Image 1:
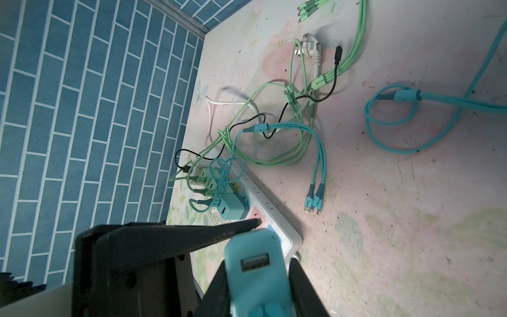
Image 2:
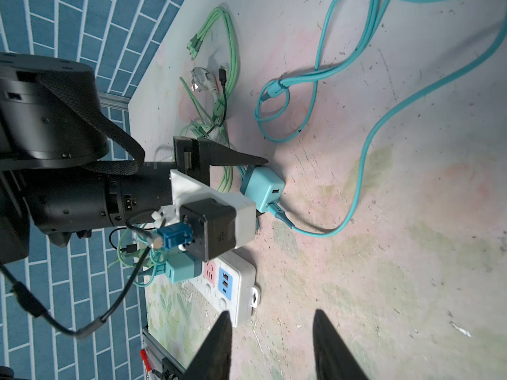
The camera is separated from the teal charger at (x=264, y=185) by 240 mm.
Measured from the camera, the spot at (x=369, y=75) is 178 mm away.
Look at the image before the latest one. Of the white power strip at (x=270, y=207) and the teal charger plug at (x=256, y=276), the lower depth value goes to the teal charger plug.
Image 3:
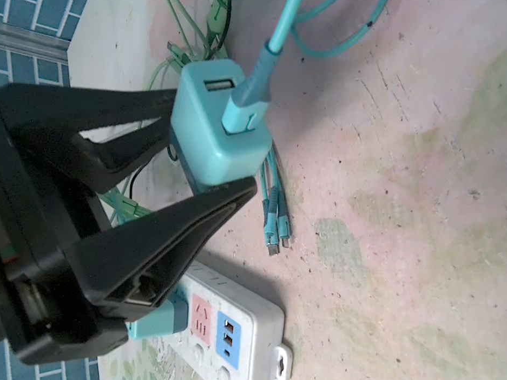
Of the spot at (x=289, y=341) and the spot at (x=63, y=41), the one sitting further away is the spot at (x=63, y=41).
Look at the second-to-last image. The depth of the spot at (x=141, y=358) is 723 mm.
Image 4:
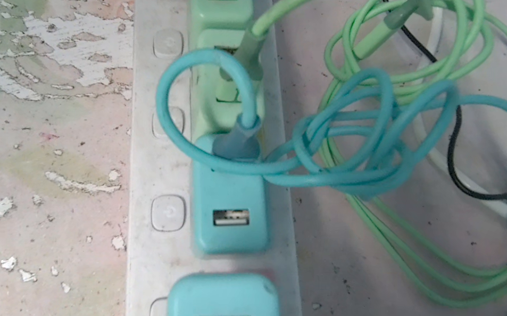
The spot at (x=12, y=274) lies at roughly 171 mm from the camera.
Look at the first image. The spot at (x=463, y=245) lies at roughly 158 mm from the camera.
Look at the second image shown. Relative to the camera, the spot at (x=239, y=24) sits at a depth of 309 mm.
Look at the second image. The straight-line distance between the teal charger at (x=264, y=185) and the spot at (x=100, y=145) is 148 mm.
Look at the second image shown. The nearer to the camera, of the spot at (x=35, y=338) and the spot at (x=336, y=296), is the spot at (x=336, y=296).
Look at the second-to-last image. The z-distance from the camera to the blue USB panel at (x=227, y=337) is 268 mm.
